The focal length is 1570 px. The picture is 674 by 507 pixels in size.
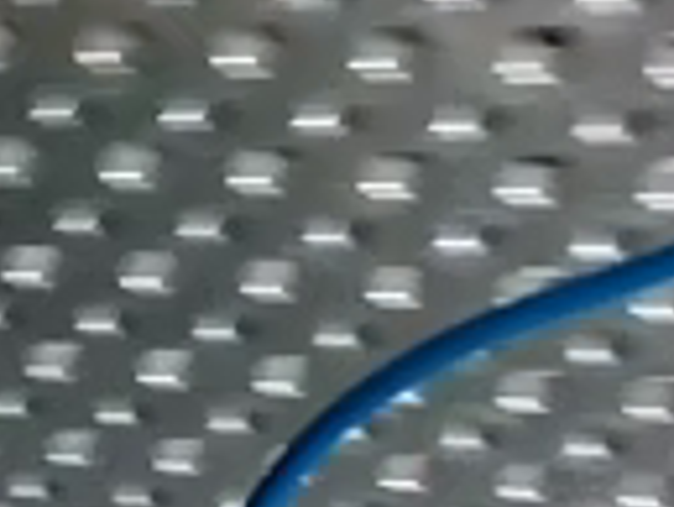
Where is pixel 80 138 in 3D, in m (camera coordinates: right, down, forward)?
(-0.039, -0.018, 0.240)

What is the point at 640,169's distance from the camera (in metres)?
0.23

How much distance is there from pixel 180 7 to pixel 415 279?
0.06 meters

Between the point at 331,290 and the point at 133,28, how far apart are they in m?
0.05

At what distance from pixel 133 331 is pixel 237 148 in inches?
1.64

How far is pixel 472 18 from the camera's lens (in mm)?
221

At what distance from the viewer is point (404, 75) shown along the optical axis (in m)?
0.23

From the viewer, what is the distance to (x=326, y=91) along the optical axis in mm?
230

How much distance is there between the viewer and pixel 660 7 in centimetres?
21.6

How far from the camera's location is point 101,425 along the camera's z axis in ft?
0.90

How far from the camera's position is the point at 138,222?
0.25 m

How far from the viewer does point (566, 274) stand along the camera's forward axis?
0.24 metres

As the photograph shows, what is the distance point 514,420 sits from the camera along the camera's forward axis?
0.26 metres

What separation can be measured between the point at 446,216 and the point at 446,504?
60 mm

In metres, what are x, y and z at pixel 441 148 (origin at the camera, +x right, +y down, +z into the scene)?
(0.015, -0.015, 0.233)

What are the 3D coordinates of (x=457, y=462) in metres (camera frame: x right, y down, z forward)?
(0.021, 0.036, 0.268)
